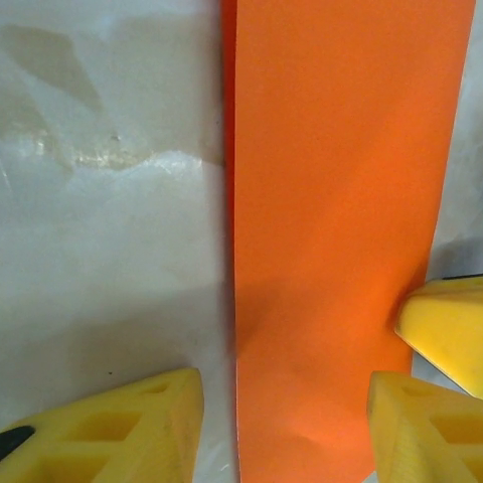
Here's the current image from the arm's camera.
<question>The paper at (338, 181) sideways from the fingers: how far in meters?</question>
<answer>right 0.014</answer>
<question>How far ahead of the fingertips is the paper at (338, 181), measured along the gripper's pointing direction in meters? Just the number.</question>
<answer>0.037</answer>
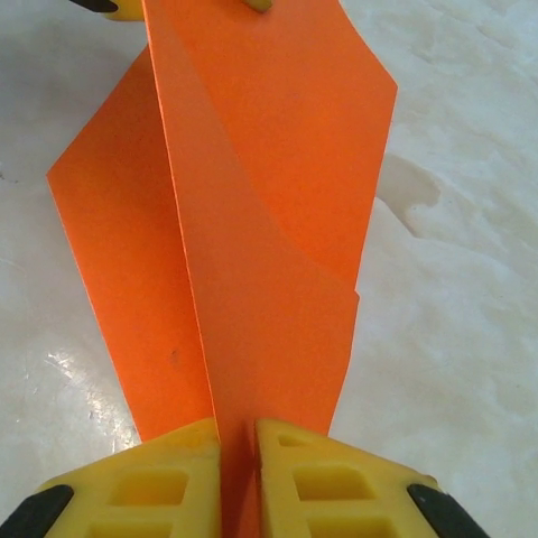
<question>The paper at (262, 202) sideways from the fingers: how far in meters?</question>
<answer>right 0.006</answer>
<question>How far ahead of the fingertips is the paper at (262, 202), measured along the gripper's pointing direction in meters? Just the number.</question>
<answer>0.057</answer>
